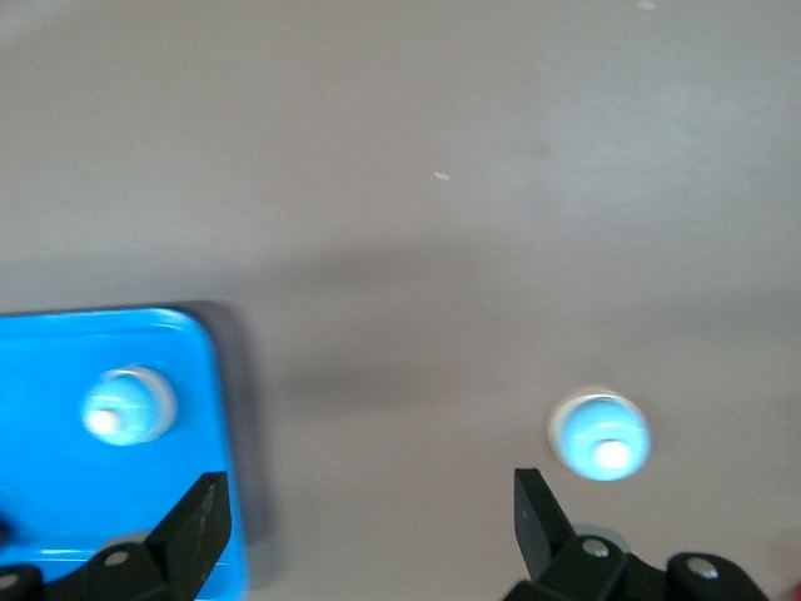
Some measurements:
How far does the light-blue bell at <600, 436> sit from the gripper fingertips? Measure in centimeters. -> 22.1 centimeters
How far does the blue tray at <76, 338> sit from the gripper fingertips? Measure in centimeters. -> 36.2 centimeters
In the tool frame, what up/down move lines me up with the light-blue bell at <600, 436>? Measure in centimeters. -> down by 5.0 centimeters
